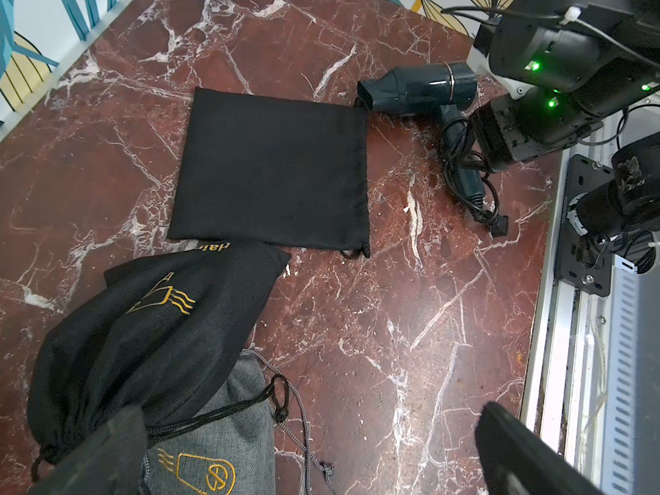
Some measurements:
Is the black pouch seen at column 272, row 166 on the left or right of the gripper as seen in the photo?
Left!
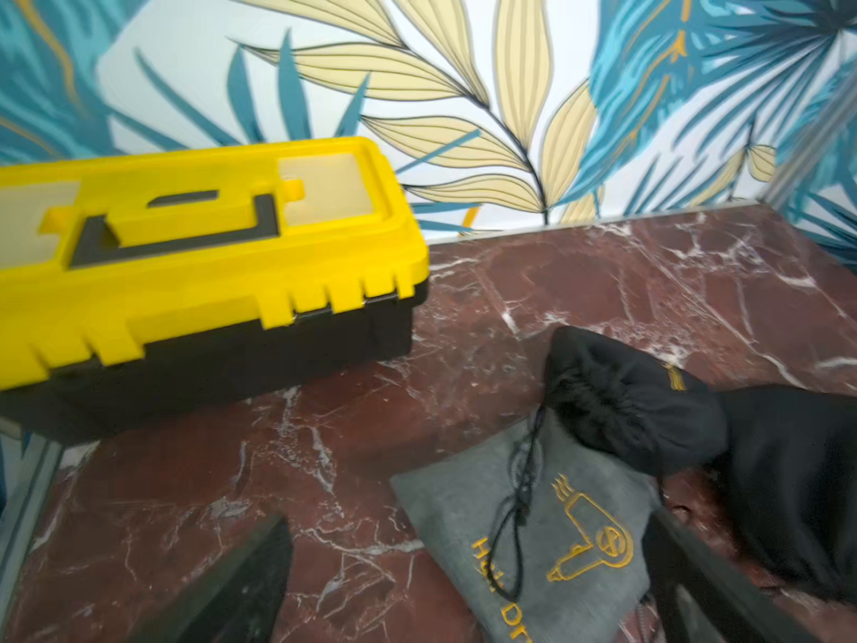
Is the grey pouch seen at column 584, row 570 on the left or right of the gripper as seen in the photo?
Right!
